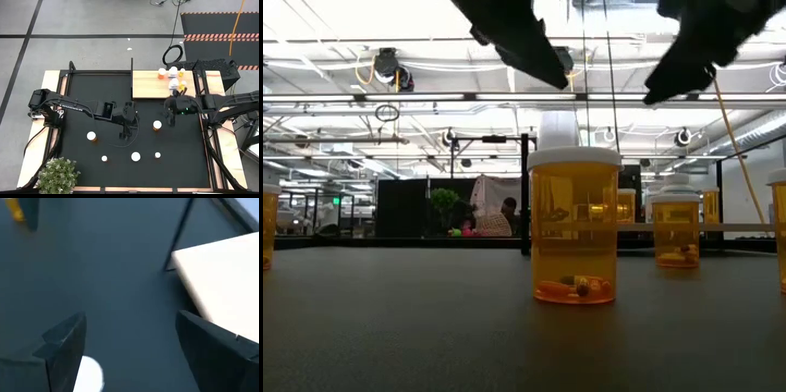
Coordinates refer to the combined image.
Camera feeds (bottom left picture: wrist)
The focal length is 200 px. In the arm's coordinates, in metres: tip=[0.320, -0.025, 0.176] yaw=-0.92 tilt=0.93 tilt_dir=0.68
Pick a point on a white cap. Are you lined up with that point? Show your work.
White cap: at (90, 377)
Going straight down, the gripper lands at: (123, 371)
Offset right in the picture ≈ -0.037 m
Offset up in the picture ≈ -0.015 m
Picture right, in the arm's axes = (cos(yaw), sin(yaw)) = (cos(-0.92), sin(-0.92)) = (0.606, -0.796)
Picture up, in the arm's axes = (-sin(yaw), cos(yaw)) = (0.796, 0.606)
Move = offset right × picture right + offset up × picture up = -0.037 × (0.606, -0.796) + (-0.015) × (0.796, 0.606) = (-0.034, 0.020) m
Target = tip + move = (0.320, -0.025) + (-0.034, 0.020) = (0.286, -0.005) m
Length of the move = √((-0.034)² + 0.020²) = 0.039 m
Lined up (within 0.02 m)? 0.039 ≥ 0.02, so no
